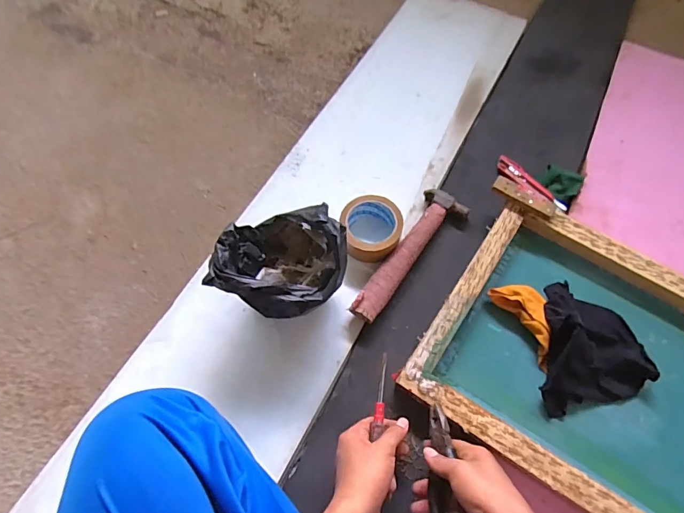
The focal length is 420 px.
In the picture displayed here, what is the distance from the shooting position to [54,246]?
2.339 feet

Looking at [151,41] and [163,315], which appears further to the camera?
[151,41]

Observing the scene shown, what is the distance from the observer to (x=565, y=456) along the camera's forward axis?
0.537 metres

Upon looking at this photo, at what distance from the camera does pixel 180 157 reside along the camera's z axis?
0.784 metres

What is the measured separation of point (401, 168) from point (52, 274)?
1.952 ft

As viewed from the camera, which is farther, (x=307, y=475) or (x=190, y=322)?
(x=190, y=322)

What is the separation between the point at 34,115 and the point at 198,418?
0.695 m

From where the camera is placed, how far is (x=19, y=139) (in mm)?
781

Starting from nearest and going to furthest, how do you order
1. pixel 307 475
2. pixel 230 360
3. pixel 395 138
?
1. pixel 307 475
2. pixel 230 360
3. pixel 395 138

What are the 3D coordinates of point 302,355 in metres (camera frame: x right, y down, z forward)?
(-0.056, 0.145, 0.618)

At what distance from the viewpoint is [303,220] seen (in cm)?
54.6

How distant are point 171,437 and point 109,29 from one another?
33.91 inches

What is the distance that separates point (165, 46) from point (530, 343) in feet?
2.935

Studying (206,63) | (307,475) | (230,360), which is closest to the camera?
(307,475)

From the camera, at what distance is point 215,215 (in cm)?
72.8

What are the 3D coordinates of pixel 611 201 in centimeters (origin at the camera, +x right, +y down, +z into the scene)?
(46.3, -9.4, 68.4)

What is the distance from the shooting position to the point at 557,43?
80.2cm

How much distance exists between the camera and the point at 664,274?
1.945 ft

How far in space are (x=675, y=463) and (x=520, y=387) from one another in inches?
8.39

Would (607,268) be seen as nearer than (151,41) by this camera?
Yes

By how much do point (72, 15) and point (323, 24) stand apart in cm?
51.9

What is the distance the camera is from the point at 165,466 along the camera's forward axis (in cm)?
41.2

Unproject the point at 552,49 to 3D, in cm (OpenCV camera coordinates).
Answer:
(41.7, -40.9, 79.8)
